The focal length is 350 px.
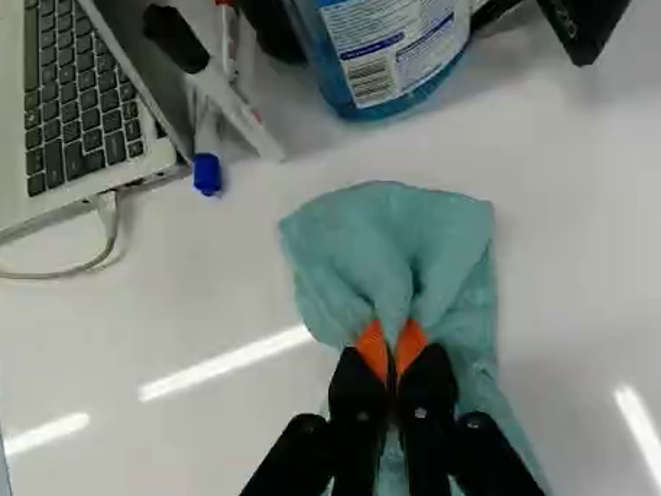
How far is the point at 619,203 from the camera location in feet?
0.642

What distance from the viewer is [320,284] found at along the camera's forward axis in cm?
19.1

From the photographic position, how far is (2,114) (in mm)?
345

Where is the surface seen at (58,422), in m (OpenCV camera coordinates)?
(-0.188, 0.124, 0.265)

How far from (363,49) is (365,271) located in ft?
0.397

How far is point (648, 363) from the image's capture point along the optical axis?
0.551 ft

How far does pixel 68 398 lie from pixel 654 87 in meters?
0.463

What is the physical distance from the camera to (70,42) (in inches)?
13.51

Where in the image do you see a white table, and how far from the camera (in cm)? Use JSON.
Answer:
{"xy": [611, 263], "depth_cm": 18.8}

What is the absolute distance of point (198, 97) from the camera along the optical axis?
11.44 inches

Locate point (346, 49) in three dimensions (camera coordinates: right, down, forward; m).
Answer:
(0.010, -0.106, 0.196)

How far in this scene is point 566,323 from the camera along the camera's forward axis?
187mm

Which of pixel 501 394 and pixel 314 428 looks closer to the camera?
pixel 314 428

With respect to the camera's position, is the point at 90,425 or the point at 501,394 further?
the point at 90,425

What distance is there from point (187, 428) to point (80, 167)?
0.212 metres

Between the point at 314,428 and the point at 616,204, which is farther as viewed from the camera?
the point at 616,204

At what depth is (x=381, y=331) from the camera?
155mm

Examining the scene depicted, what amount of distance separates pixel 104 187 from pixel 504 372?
1.024ft
